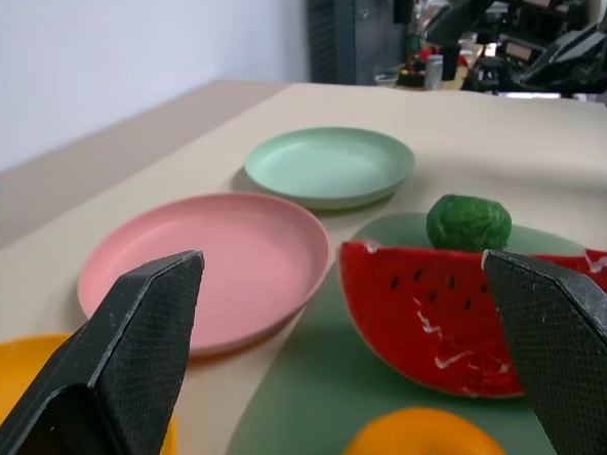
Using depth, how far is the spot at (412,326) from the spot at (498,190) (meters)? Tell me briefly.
Estimated: 0.249 meters.
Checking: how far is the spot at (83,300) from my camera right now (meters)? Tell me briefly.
That's 0.288 meters.
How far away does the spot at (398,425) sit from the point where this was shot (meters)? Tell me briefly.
Close to 0.155 meters.
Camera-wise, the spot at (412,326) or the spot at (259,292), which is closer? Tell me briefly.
The spot at (412,326), by the look of it.
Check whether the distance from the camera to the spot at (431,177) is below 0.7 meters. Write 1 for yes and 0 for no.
1
